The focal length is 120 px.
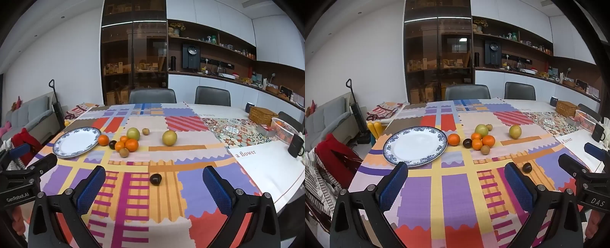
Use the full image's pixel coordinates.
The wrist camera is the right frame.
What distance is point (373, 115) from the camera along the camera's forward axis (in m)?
1.201

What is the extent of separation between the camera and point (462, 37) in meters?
1.148

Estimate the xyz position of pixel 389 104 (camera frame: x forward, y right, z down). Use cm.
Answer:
(151.2, -100.4, -38.0)

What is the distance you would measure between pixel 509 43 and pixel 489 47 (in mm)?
393

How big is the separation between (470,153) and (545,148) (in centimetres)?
27.7

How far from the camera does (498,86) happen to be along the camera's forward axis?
1324 millimetres

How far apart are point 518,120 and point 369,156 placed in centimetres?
65.1

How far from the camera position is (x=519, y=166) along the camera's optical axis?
0.900 feet

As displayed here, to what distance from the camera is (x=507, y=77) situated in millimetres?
1274

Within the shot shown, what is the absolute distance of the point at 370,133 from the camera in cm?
164.3

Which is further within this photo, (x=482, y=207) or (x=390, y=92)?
(x=390, y=92)

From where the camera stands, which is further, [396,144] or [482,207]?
[396,144]

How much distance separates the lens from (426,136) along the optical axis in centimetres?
41.2

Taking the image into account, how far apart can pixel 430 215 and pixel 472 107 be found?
0.614 metres

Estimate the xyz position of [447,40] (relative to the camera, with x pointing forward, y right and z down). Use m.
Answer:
(1.178, -0.111, -1.147)

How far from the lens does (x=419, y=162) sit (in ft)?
0.938
